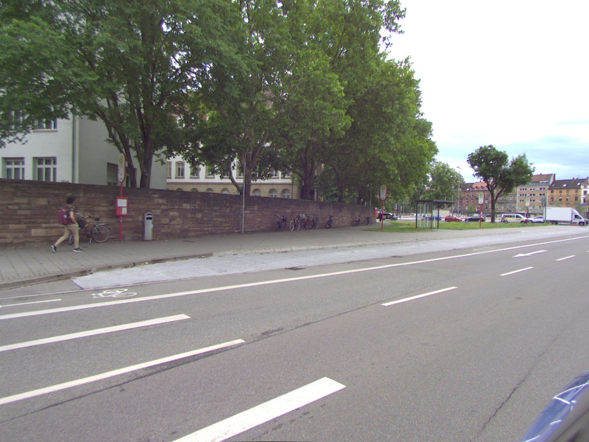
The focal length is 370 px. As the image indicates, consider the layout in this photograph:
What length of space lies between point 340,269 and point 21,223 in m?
11.0

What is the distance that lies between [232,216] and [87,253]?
32.3ft

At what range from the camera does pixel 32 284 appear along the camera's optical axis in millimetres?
7609

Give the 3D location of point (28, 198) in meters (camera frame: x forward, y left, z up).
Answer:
(12.30, 9.37, 0.76)

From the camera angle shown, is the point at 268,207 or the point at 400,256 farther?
the point at 268,207

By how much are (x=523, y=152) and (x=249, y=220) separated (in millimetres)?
47597

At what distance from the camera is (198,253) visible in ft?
41.1

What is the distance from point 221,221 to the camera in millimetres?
19972

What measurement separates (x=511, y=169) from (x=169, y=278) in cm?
5524

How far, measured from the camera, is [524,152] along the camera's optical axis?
174ft

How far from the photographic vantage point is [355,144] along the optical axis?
25138 mm

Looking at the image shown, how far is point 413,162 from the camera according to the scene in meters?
31.0

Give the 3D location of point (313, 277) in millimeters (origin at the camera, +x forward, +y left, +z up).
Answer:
(9530, -490, -1398)

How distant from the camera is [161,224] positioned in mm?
16716

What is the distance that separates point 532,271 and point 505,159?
47.8m

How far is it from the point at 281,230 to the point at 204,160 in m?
6.81

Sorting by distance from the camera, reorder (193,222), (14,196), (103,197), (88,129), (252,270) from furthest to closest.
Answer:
(88,129) → (193,222) → (103,197) → (14,196) → (252,270)

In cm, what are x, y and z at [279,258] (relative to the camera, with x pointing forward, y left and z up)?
(1324, 55, -130)

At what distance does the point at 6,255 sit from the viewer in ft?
33.4

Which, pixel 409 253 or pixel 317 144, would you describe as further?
pixel 317 144

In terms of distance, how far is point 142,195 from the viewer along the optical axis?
51.9 feet

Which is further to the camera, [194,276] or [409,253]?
[409,253]

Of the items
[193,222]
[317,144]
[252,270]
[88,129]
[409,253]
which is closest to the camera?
[252,270]
